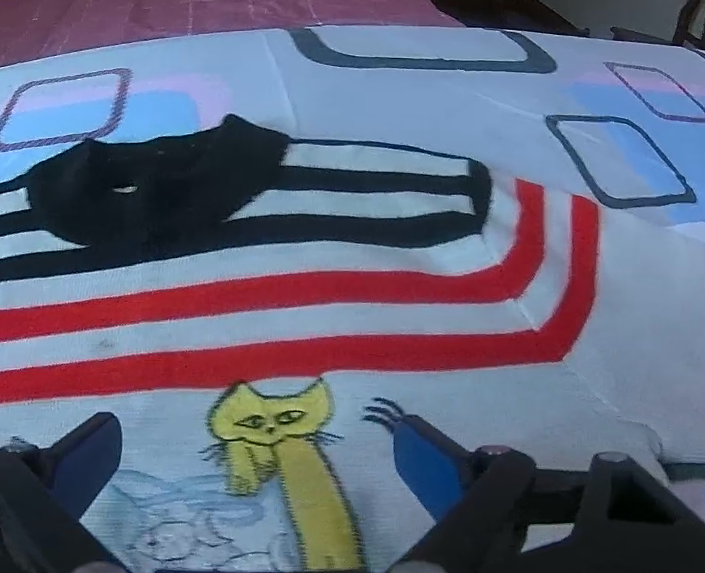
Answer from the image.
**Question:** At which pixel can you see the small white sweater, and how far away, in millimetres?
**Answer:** (201, 324), 226 millimeters

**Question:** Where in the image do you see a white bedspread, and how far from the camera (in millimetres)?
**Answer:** (419, 92), 393 millimeters

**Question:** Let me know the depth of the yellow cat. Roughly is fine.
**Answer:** 200 millimeters

